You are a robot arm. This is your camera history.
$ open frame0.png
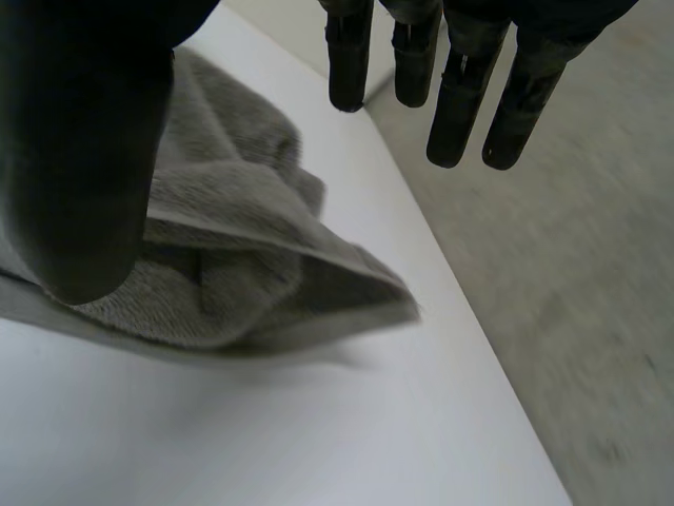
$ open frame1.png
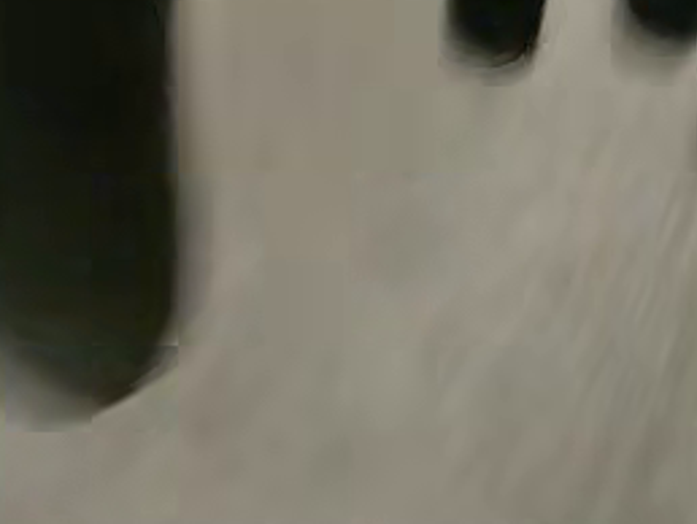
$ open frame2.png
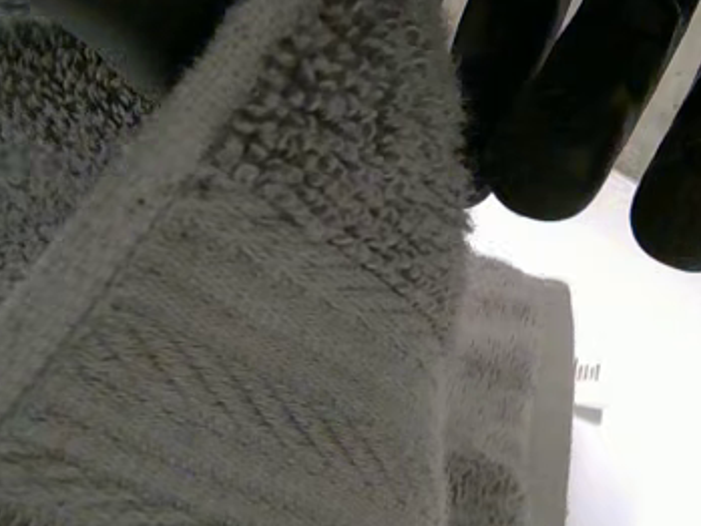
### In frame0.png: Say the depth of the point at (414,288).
About 22.0 in.

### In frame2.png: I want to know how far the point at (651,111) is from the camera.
About 25.3 in.

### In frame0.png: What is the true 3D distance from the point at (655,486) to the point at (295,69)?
About 31.5 in.

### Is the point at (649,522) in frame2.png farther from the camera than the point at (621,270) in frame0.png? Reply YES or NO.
NO.

